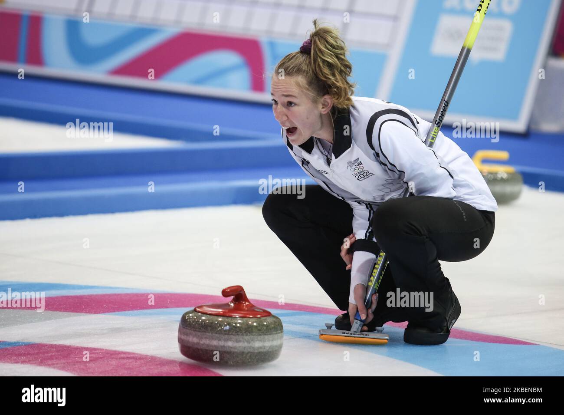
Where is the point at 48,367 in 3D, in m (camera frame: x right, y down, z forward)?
(-0.59, 0.40, 4.49)

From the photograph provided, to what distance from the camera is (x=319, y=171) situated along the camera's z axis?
5359mm

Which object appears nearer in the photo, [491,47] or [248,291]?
[248,291]

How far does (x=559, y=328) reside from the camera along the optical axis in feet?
18.8

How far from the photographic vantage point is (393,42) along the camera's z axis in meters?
17.5

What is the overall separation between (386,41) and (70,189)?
718cm

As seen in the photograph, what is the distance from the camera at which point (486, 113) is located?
16.1m

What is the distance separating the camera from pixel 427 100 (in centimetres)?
1658

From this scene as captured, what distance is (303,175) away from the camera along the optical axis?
490 inches

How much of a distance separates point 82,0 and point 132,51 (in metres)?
1.41

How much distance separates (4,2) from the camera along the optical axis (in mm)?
23125

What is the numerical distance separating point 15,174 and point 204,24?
8938 millimetres

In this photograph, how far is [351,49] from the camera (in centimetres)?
1828

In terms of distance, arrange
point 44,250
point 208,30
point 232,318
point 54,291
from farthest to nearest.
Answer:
point 208,30 > point 44,250 > point 54,291 > point 232,318

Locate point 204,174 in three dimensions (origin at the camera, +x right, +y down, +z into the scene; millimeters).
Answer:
(-543, -230, 12508)

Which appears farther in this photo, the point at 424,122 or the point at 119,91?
the point at 119,91

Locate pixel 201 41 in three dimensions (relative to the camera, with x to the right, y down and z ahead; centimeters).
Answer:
(-90, -185, 1989)

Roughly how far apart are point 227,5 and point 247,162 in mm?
7352

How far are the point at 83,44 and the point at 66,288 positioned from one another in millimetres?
15476

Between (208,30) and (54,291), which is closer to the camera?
(54,291)

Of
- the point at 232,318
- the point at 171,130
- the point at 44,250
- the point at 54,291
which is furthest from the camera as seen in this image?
the point at 171,130
